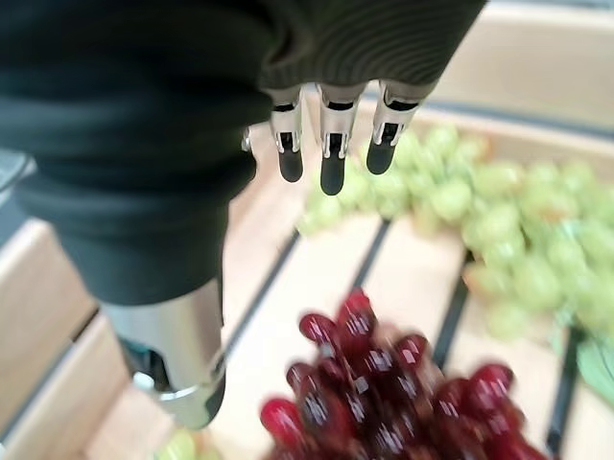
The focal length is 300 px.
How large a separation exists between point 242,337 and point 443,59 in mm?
203

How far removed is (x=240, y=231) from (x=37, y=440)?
193mm

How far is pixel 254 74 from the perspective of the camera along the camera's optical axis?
0.05m

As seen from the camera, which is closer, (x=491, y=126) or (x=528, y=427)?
(x=528, y=427)

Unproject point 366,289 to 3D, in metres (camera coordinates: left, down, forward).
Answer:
(-0.054, 0.034, 0.223)

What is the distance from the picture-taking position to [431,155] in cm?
21.4

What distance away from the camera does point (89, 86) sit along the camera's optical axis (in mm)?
39

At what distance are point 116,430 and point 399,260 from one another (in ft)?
0.77

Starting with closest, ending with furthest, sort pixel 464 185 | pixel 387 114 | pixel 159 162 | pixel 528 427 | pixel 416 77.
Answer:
pixel 159 162
pixel 416 77
pixel 387 114
pixel 528 427
pixel 464 185

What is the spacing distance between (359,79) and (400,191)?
0.16 m

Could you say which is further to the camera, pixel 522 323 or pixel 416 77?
pixel 522 323

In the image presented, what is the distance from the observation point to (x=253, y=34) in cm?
4.7

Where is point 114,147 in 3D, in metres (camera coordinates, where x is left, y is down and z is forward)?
(0.025, -0.014, 0.043)

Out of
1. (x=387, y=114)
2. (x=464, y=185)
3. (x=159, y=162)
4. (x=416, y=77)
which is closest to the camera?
(x=159, y=162)

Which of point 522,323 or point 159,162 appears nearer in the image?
point 159,162

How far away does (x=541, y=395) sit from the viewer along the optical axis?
0.17m

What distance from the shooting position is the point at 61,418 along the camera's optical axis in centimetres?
19.1

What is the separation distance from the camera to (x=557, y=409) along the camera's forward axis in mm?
166

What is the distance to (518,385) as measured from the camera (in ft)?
0.57

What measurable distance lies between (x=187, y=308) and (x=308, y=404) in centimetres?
11.0

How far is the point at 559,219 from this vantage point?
0.583 ft

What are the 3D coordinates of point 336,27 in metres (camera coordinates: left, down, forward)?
(-0.008, -0.041, 0.058)

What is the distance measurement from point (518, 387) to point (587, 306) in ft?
0.19
